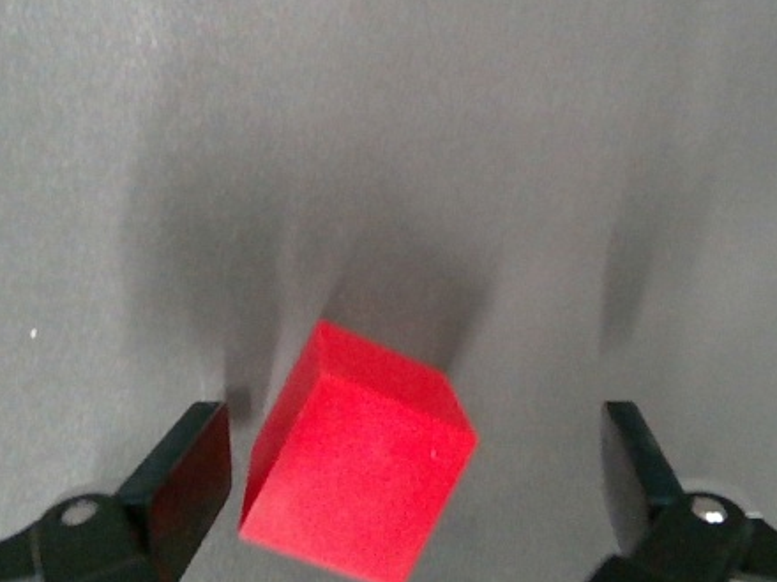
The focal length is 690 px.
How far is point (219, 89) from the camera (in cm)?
14.9
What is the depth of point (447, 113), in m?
0.160
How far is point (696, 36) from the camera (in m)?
0.169
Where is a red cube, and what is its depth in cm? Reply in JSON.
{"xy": [359, 455], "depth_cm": 12.5}
